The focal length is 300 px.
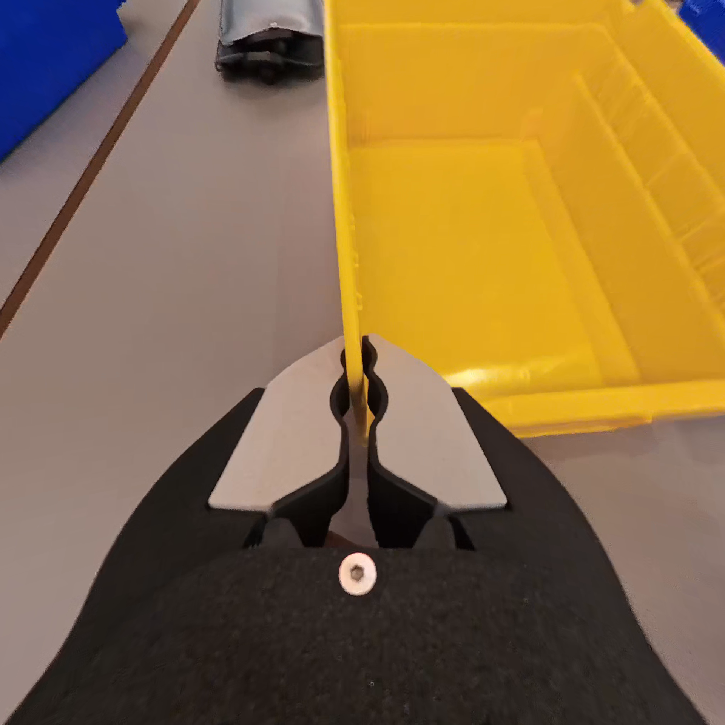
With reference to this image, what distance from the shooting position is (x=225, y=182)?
0.878ft

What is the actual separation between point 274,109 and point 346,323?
12.65 inches

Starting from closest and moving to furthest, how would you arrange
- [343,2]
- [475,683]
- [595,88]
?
1. [475,683]
2. [343,2]
3. [595,88]

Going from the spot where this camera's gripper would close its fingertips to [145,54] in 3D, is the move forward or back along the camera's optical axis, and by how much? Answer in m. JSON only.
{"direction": "forward", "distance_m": 0.216}

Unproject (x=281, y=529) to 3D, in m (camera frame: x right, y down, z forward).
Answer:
(-0.016, 0.032, 0.058)

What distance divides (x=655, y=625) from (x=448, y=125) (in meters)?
0.38

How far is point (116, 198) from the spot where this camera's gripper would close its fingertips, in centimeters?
27.0

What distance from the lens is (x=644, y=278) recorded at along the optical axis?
0.20 m

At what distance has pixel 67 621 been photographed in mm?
152

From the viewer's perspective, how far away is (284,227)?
250mm

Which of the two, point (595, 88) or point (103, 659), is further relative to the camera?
point (595, 88)

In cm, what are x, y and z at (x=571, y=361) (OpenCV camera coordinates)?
(14.4, 0.0, 21.0)

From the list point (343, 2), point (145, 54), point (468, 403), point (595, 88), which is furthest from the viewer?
point (145, 54)

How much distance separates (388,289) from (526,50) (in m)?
0.21

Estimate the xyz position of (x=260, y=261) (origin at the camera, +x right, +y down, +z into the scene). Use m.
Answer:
(-0.080, -0.079, 0.237)

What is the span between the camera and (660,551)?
167 millimetres

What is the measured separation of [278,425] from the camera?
3.22 inches

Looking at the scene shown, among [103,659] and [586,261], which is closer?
[103,659]

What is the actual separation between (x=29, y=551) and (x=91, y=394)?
3.43 inches

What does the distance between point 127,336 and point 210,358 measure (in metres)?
0.06

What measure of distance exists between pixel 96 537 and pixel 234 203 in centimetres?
25.1

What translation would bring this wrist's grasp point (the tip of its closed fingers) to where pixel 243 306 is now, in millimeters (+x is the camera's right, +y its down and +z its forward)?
(-85, -31, 78)

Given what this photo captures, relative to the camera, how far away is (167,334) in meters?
0.21

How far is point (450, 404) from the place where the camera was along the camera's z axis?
89 mm

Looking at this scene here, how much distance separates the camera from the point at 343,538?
168mm

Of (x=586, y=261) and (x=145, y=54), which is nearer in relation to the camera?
(x=586, y=261)

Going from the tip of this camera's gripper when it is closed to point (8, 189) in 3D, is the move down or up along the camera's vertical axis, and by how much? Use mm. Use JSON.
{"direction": "up", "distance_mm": 145}
